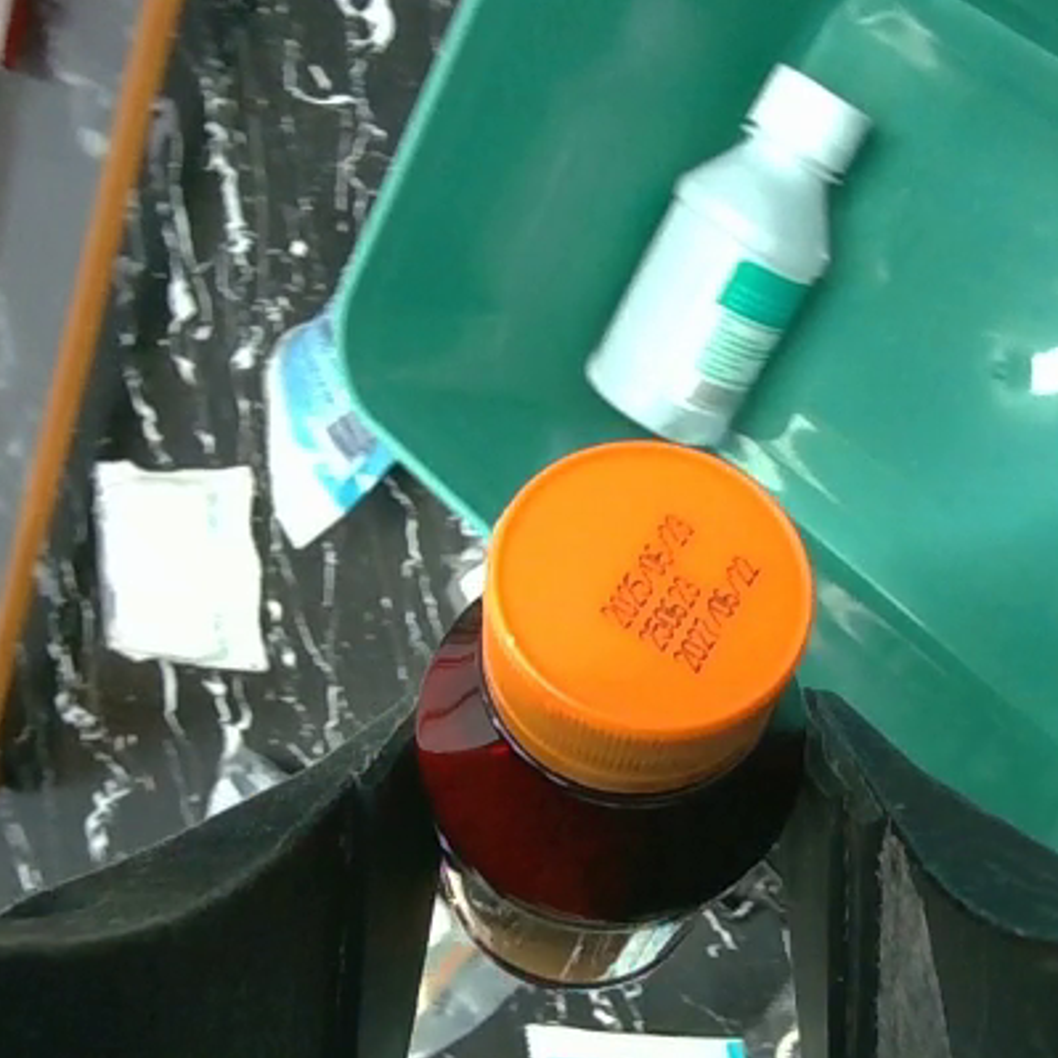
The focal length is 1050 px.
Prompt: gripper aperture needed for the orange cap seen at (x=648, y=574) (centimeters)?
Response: 2.8 cm

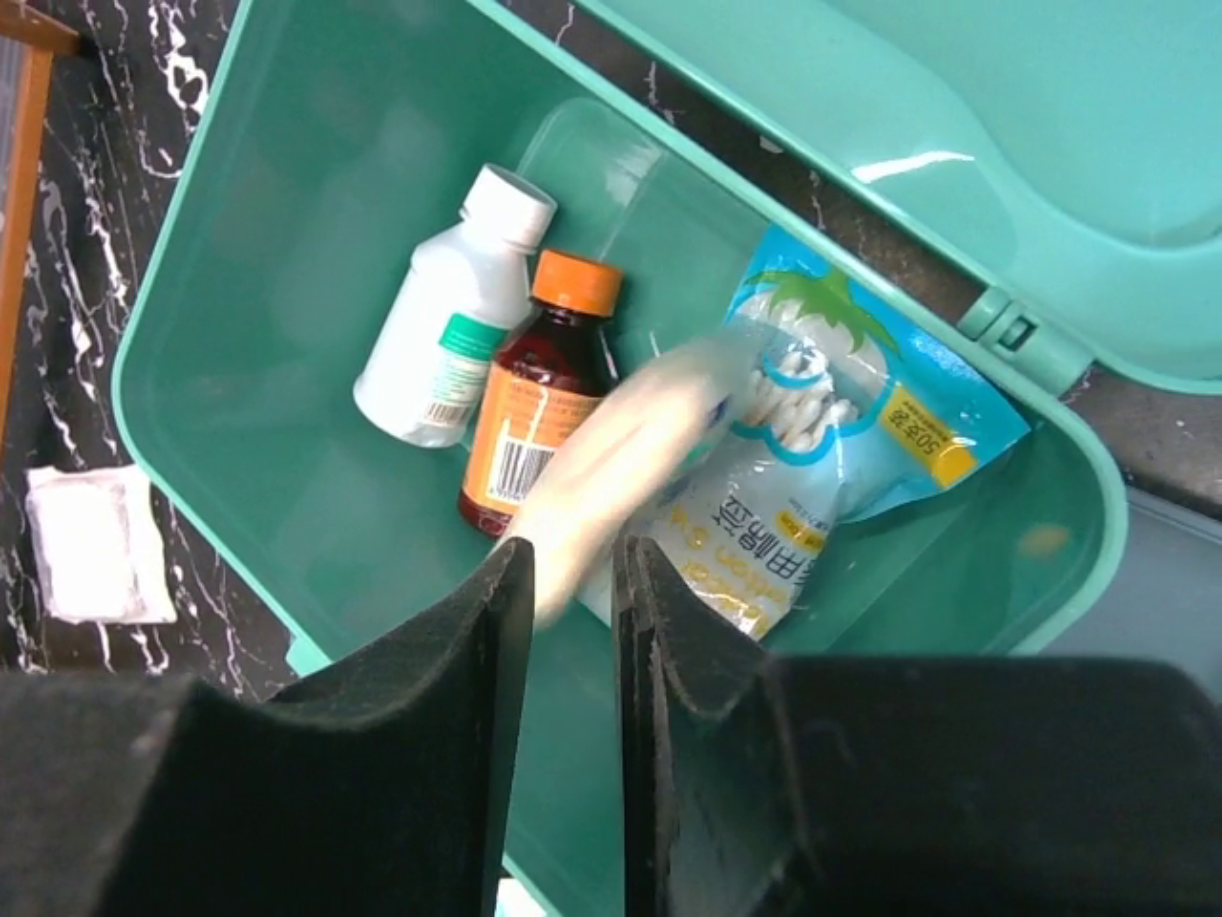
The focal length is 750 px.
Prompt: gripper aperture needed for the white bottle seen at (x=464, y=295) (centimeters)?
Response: 4.0 cm

